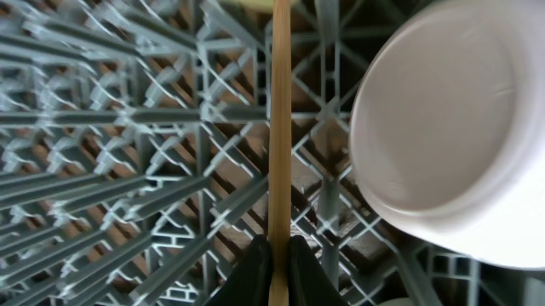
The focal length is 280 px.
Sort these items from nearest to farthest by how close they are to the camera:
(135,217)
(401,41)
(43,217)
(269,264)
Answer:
(269,264)
(401,41)
(135,217)
(43,217)

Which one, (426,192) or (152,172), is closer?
(426,192)

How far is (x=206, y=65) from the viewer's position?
0.211 m

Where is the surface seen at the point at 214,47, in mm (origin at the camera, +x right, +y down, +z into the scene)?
(-46, -81, 209)

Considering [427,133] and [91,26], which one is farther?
[91,26]

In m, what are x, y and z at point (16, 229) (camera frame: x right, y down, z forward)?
(-0.262, 0.078, 0.278)

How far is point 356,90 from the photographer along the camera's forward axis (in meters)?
0.191

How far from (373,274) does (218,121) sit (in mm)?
166

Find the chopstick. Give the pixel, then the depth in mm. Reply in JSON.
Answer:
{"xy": [280, 127], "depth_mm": 98}

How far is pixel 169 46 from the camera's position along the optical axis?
8.27 inches

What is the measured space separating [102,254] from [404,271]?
0.849ft

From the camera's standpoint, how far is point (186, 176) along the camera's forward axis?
226 mm

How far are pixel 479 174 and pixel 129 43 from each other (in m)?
0.247

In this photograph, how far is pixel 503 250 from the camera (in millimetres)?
96

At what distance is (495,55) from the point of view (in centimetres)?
8.6

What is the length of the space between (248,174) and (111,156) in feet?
0.402

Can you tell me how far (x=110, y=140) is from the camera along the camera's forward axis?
0.790 ft

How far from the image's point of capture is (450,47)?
0.331 feet

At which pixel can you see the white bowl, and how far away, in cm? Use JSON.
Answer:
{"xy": [451, 127], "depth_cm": 9.7}
